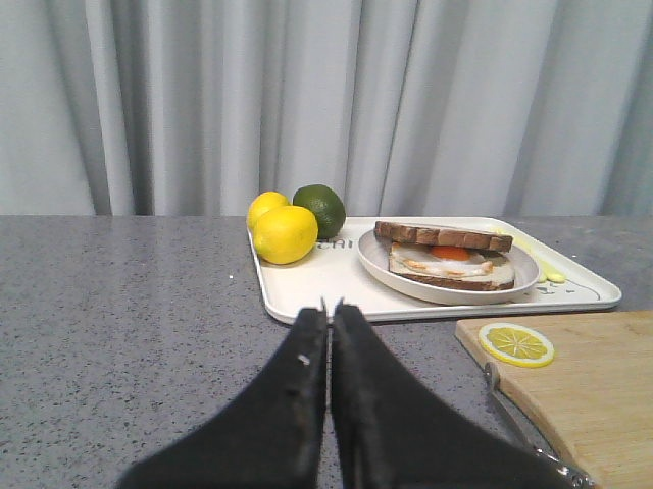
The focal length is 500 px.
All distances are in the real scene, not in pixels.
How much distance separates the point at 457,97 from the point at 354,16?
0.22 meters

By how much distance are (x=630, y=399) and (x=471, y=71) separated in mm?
551

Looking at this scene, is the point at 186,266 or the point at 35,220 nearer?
the point at 186,266

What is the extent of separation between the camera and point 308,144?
2.355ft

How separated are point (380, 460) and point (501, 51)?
79.7 centimetres

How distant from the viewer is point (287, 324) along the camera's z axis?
1.463 ft

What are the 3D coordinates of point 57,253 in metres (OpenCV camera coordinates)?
(-0.298, 0.035, 0.557)

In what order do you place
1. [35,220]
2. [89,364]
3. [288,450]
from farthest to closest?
[35,220] > [89,364] > [288,450]

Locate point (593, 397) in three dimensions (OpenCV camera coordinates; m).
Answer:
(0.185, 0.123, 0.352)

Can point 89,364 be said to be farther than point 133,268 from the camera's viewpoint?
No

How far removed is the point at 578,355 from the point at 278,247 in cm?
29.4

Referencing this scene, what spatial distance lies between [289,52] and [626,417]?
57.4 centimetres

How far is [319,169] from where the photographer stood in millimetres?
727

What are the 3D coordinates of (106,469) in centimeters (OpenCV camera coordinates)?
(-12.4, 14.0, 28.4)

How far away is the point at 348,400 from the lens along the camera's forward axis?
0.296ft

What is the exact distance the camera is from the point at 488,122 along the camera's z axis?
0.80 meters

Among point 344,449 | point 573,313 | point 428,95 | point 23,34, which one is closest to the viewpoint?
point 344,449

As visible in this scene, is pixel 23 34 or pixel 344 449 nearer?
pixel 344 449

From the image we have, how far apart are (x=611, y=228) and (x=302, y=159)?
49.2 cm

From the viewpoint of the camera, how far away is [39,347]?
0.39 metres

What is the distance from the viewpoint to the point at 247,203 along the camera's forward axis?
2.382 feet

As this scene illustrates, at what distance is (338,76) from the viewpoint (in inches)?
26.78

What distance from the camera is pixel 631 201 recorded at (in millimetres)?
909
